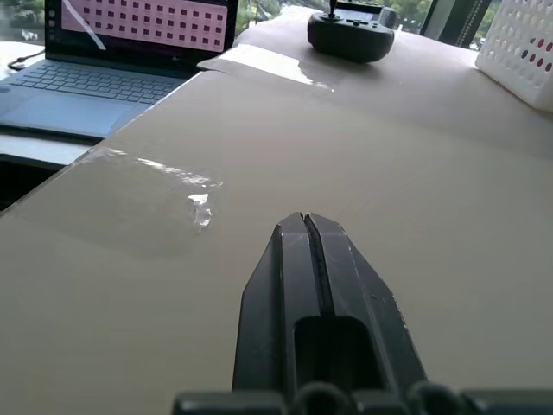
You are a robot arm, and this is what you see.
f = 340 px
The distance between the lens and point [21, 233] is 5.5 inches.
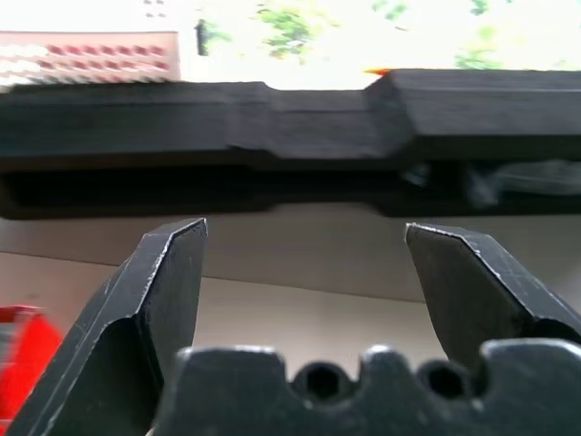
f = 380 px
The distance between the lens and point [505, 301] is 2.6 inches.
